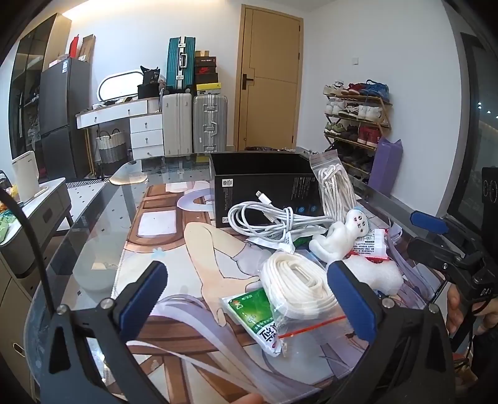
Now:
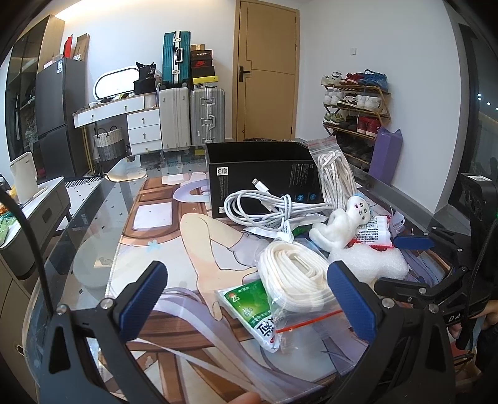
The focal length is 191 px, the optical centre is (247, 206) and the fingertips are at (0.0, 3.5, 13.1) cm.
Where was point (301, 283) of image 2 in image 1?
[302, 292]
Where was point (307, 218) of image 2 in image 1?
[308, 229]
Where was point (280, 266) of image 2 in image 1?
[282, 276]
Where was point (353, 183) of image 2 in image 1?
[352, 196]
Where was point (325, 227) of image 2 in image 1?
[324, 239]
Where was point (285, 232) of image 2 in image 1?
[287, 243]
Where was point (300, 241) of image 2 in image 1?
[301, 253]
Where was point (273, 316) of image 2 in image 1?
[275, 323]
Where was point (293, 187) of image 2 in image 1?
[294, 199]
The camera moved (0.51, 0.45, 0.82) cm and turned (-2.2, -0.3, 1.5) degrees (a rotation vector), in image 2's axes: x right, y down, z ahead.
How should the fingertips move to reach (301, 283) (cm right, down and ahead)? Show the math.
In image 1: (302, 292)
Lens distortion: too large to triangulate
Depth ≈ 12.7 cm
Right of the camera ≈ 3.9 cm
Down from the camera ≈ 5.6 cm
From the fingertips = (right, down, depth) − fingertips = (3.9, 5.6, 12.7) − (0.0, 3.5, 13.1) = (3.9, 2.1, -0.4) cm
If I closed now, would that point be between the fingertips? no
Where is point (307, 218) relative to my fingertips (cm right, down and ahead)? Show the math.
In image 1: (308, 229)
Lens distortion: small
Without the rotation = (308, 229) rotated by (2.2, 0.3, -1.5) degrees = (309, 220)
Parallax in x = 309 − 307 = 2 px, too small to triangulate
Depth ≈ 20.5 cm
Right of the camera ≈ 6.7 cm
Down from the camera ≈ 1.3 cm
From the fingertips = (right, down, depth) − fingertips = (6.7, 1.3, 20.5) − (0.0, 3.5, 13.1) = (6.7, -2.2, 7.4) cm
If I closed now, would that point be between the fingertips? no
